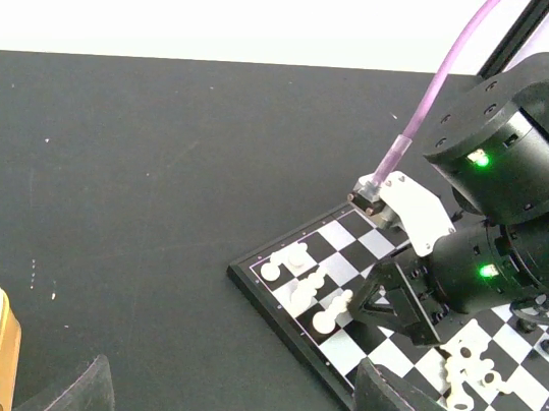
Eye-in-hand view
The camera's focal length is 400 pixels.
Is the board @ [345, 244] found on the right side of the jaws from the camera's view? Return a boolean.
True
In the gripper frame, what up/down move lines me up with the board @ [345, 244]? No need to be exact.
Move the gripper 11 cm down.
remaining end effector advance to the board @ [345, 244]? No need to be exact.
Looks like 31 cm.
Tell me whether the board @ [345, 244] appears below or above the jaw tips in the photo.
The board @ [345, 244] appears above the jaw tips in the photo.
